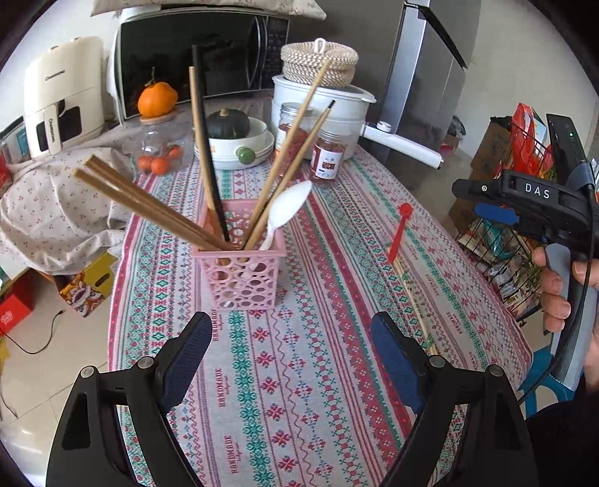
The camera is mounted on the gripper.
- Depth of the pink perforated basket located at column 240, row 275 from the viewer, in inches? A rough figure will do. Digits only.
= 8
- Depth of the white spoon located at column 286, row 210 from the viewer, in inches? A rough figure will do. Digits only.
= 8
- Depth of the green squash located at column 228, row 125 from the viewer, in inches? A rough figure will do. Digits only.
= 15
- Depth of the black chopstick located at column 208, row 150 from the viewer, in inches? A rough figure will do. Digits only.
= 7
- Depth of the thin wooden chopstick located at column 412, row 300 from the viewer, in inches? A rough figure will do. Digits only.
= 11
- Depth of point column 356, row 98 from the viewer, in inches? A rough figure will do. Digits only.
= 15
